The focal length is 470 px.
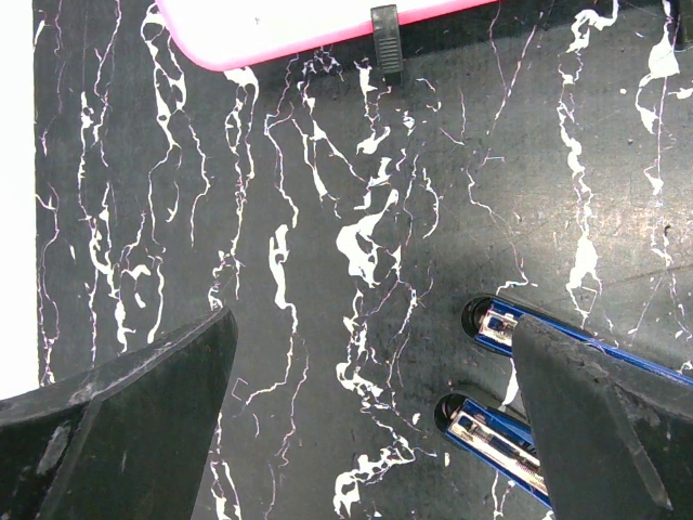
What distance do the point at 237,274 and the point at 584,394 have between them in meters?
0.248

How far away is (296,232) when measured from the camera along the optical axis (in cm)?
29.5

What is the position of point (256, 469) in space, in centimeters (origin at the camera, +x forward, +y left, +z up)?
(30.6, 5.8, -13.6)

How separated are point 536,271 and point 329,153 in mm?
139

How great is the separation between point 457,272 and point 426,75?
0.115m

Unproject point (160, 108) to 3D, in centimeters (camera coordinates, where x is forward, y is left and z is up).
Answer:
(32.9, 12.6, 10.3)

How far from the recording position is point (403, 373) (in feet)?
0.894

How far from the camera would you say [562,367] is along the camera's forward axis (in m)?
0.105

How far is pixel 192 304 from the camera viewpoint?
12.66 inches

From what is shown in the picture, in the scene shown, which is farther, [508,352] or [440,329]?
[440,329]

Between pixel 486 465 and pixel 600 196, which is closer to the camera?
pixel 600 196

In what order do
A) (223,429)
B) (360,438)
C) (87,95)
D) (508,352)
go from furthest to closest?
(87,95)
(223,429)
(360,438)
(508,352)

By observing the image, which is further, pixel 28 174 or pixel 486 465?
pixel 28 174

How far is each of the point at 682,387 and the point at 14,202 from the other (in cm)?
43.5

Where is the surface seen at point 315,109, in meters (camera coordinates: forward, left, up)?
(0.290, 0.018, 0.092)

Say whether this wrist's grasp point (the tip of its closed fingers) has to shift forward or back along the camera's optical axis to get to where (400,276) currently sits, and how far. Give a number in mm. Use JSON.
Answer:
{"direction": "forward", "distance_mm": 124}

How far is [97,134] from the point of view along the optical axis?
34.7cm

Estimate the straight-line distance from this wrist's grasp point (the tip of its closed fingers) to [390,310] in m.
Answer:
0.128

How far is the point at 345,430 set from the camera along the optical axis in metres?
0.285

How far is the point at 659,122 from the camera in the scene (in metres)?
0.227

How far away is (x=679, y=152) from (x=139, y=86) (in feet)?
1.107

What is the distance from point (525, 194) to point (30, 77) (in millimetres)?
370

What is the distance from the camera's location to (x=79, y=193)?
353mm

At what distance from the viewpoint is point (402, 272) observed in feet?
0.893

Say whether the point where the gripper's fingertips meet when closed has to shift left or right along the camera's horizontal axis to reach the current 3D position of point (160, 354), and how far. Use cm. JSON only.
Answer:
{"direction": "left", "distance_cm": 4.9}

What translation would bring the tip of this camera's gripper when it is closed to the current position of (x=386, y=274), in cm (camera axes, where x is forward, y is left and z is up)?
(12.7, -1.6, 1.0)

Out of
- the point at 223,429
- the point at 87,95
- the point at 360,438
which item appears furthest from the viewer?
the point at 87,95
